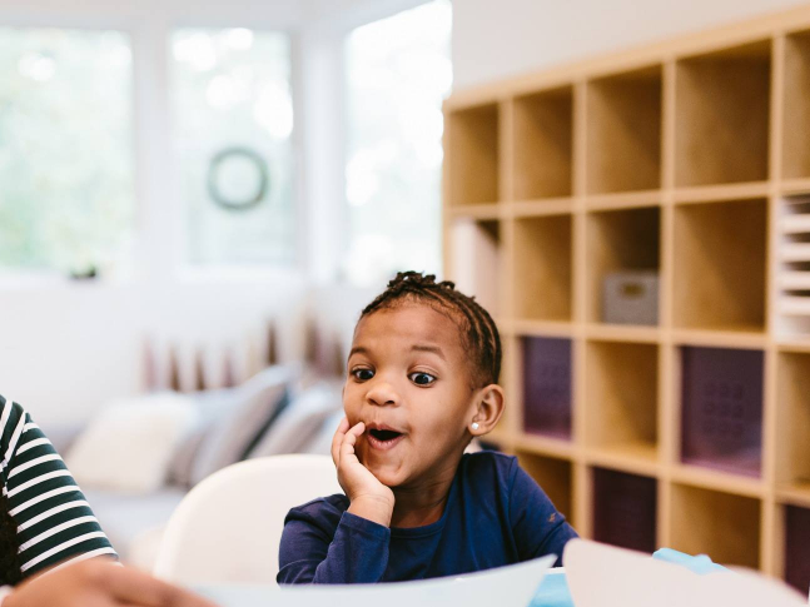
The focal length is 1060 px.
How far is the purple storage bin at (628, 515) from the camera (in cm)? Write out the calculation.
Endpoints: (625, 472), (625, 548)
True size ≈ 19.4 cm
Size in the image = 548 − 472 = 76 px
Depth = focal length × true size / size in the image = 1060 × 19.4 / 76 = 270.6 cm
